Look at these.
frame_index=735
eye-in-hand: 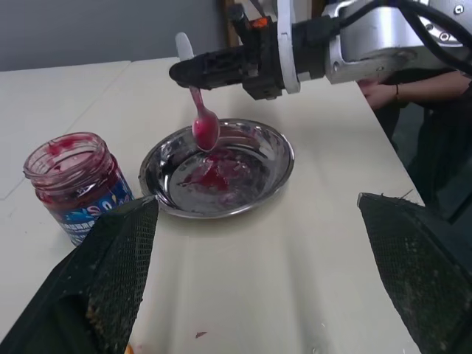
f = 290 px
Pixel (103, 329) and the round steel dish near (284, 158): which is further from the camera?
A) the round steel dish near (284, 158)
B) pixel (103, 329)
A)

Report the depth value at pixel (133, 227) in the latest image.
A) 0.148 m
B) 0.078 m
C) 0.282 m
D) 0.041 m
B)

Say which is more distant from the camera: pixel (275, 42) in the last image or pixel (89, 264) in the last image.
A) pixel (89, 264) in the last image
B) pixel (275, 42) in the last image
B)

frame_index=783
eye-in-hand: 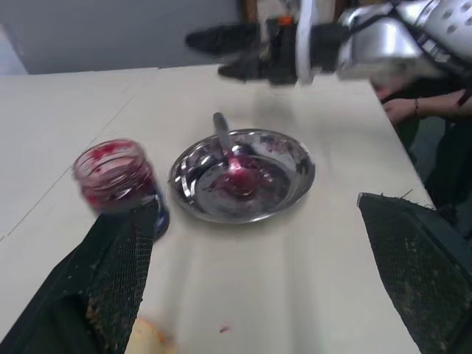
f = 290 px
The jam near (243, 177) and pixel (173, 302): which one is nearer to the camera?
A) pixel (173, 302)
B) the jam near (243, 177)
A)

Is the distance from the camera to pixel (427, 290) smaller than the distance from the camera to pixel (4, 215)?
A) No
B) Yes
B)

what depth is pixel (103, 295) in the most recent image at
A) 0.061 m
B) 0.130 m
A)

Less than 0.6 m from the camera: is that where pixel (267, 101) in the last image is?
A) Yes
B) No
A)

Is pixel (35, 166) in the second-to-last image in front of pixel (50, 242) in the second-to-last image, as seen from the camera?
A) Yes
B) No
A)

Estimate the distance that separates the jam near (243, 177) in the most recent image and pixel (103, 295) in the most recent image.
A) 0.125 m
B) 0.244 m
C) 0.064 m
B)

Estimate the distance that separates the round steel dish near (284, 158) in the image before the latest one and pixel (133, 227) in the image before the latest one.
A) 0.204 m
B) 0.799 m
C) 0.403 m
A)

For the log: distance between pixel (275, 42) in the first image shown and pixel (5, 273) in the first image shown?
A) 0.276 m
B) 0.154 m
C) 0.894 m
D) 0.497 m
A)

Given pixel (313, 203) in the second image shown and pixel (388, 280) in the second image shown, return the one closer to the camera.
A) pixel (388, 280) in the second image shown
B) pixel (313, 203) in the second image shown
A)

